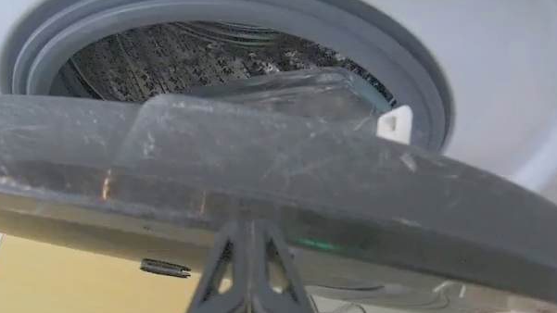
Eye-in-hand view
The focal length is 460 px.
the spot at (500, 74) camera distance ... 27.6 centimeters
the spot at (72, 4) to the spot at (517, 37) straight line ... 22.9 centimeters
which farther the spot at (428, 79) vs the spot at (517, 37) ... the spot at (428, 79)
